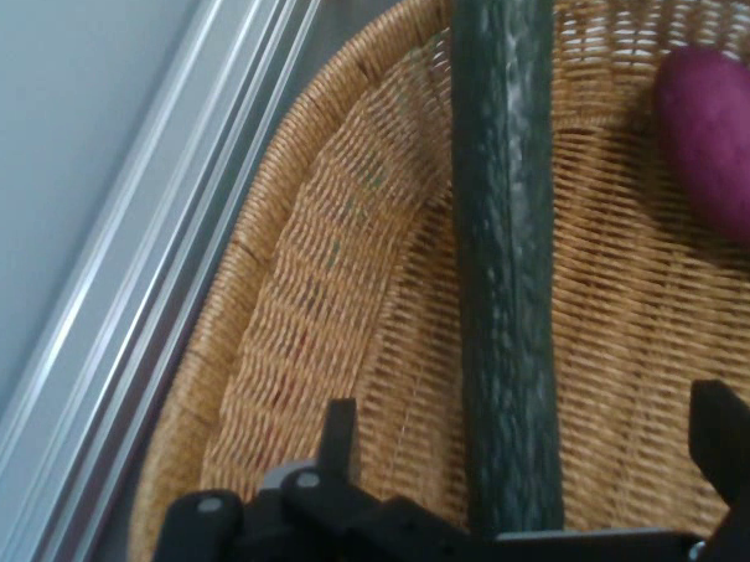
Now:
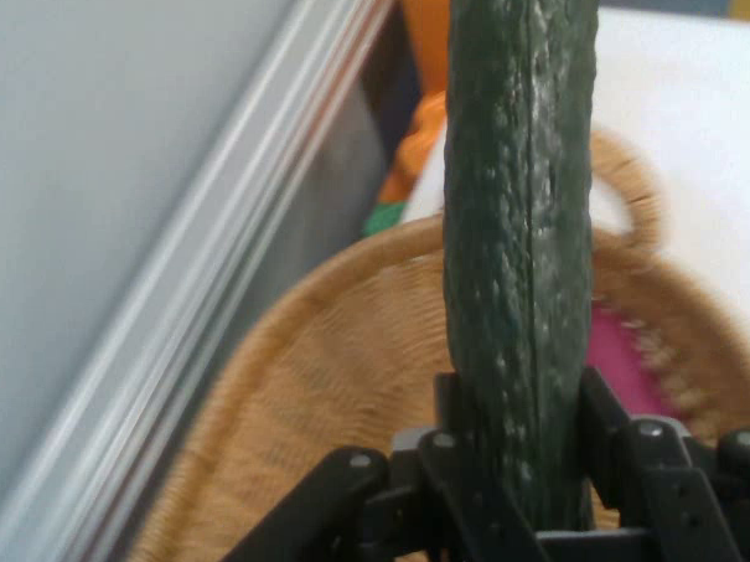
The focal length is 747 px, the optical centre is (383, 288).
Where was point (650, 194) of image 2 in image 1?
out of view
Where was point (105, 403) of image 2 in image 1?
[132, 229]
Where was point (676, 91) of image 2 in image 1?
out of view
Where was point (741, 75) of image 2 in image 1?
out of view
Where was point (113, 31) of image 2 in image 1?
out of view
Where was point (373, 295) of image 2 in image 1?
[438, 63]
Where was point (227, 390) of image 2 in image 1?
[272, 175]
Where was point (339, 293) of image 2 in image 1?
[396, 59]
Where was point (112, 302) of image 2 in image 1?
[127, 120]
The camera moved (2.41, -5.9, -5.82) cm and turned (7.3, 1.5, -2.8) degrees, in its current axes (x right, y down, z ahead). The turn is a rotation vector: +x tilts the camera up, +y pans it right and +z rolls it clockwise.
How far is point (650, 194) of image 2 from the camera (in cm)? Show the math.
Same point in image 1: out of view, so can't triangulate
Depth ≈ 37.3 cm
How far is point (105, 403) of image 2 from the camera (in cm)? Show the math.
Same point in image 1: (132, 229)
Lens distortion: small
Without the rotation = (132, 229) rotated by (-7.3, -1.5, 2.8) degrees = (112, 311)
Shift in y = 311 - 403 = -92 px
Pixels from centre = 311 - 288 = 23 px
Depth = (focal length × move down - pixels from centre × move ahead) / shift = (747 × (-5.9) - 23 × (-5.82)) / (-92) = (-4407.3 - (-133.86)) / (-92) = -4273.44 / (-92) = 46.5 cm
